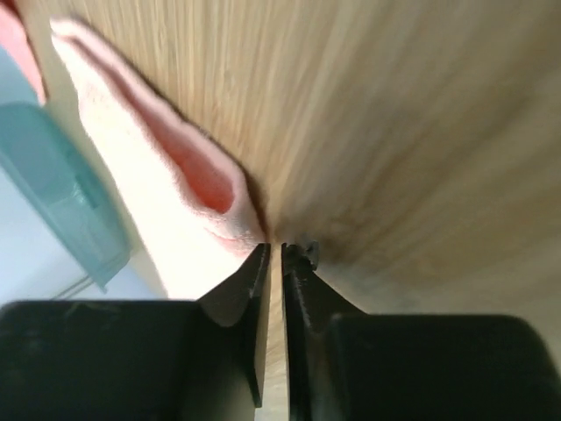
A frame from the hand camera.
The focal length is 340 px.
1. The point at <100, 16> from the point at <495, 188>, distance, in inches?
The distance is about 7.2 in.
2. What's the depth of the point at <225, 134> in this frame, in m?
0.135 m from the camera.
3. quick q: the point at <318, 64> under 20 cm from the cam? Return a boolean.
True
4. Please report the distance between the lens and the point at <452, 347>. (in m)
Looks like 0.039 m.
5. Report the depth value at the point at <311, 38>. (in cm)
8.0 cm or so.
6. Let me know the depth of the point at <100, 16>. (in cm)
The point at <100, 16> sits about 16.2 cm away.
